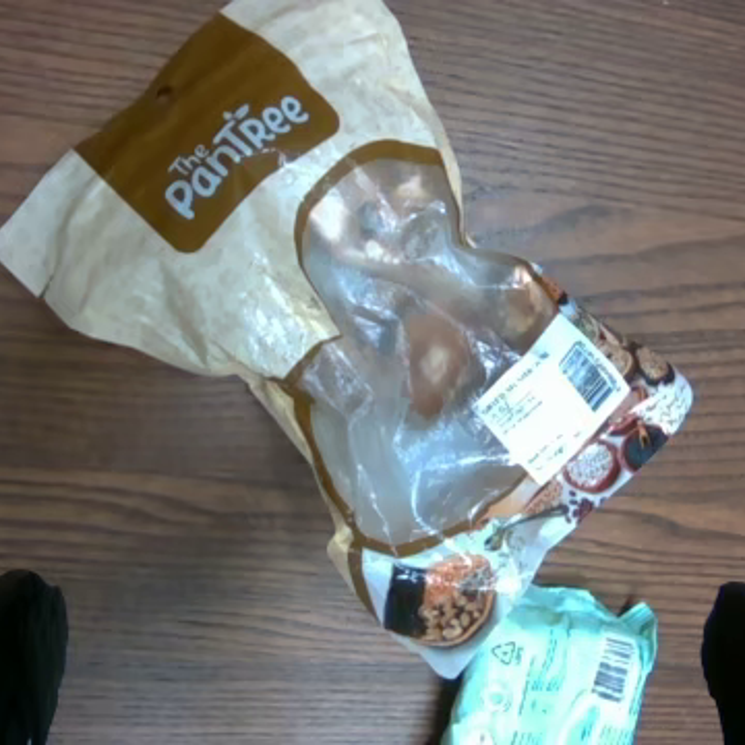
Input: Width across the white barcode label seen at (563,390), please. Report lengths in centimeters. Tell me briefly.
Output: 4.7cm wide.
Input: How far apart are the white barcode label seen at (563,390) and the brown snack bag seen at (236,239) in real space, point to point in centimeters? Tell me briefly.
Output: Around 12.0cm.
